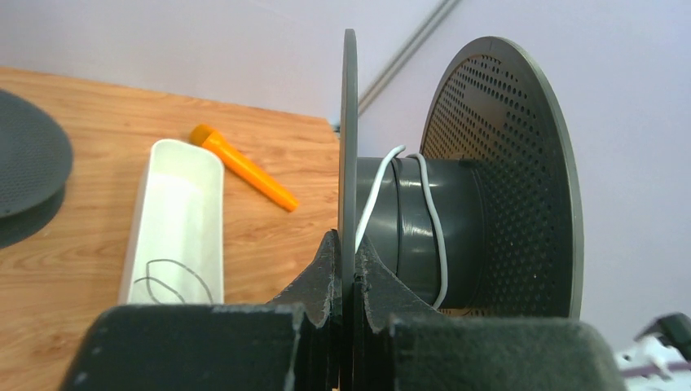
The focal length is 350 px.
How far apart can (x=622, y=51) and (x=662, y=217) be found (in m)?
0.316

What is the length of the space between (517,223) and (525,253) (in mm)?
12

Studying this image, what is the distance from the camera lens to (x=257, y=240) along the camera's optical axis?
2.006ft

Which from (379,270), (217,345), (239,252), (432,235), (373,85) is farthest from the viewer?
(373,85)

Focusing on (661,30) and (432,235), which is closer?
(432,235)

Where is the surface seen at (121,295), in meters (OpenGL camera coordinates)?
(-0.264, -0.110, -0.400)

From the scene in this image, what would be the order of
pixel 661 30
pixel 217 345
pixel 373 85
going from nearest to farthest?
pixel 217 345
pixel 661 30
pixel 373 85

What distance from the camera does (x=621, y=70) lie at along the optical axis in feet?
2.149

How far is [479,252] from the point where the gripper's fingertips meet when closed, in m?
0.060

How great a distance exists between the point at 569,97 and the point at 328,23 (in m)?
0.521

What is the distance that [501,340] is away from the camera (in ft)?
0.110

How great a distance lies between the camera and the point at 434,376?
3.2 cm

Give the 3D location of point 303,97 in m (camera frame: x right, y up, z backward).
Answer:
(-0.124, 0.260, -0.903)

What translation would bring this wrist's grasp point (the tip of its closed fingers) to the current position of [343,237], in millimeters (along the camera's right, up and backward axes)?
(-1, 6, 47)

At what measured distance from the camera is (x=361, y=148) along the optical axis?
1.068m

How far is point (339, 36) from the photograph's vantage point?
79.1cm

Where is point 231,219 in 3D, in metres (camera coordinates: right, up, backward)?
(-0.205, -0.035, -0.602)

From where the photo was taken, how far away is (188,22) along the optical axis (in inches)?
23.45

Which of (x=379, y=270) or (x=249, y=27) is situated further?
(x=249, y=27)

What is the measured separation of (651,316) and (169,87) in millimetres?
1017

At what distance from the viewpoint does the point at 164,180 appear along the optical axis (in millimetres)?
558

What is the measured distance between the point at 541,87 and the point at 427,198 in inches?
2.46

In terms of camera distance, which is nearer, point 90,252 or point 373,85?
point 90,252

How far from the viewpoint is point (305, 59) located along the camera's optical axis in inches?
31.42

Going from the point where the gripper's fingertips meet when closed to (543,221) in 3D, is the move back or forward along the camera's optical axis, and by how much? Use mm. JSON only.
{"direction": "back", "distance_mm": 26}

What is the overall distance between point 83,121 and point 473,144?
604mm

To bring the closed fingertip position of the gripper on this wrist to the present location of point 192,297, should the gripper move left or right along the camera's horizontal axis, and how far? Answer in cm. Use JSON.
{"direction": "left", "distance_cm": 21.5}
